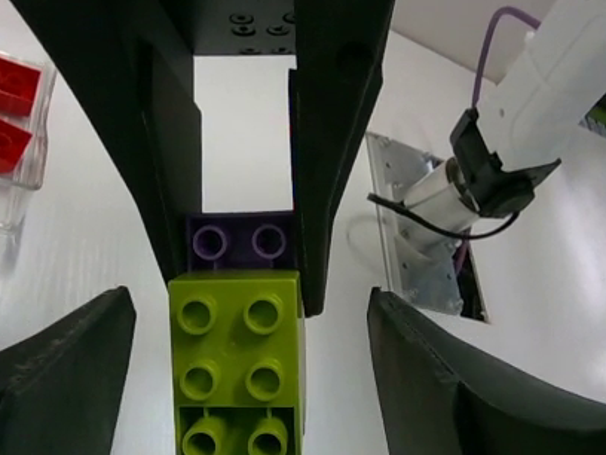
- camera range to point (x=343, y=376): 48 centimetres
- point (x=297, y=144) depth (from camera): 14 centimetres
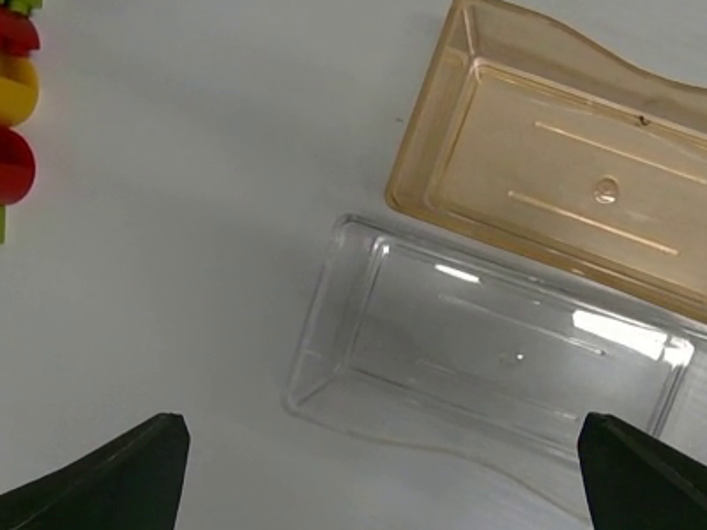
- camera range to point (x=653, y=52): 29 centimetres
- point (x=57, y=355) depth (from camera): 36 centimetres
